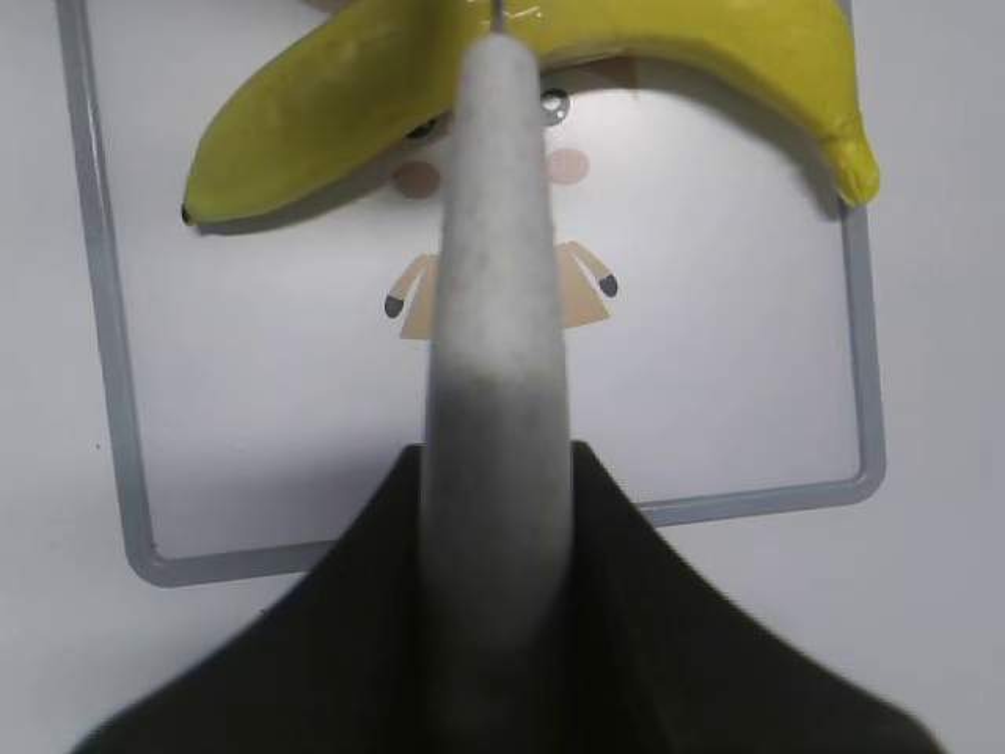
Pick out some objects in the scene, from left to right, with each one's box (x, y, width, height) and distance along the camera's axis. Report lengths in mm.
1. white tray: [58, 0, 826, 586], 217 mm
2. yellow banana: [182, 0, 697, 223], 179 mm

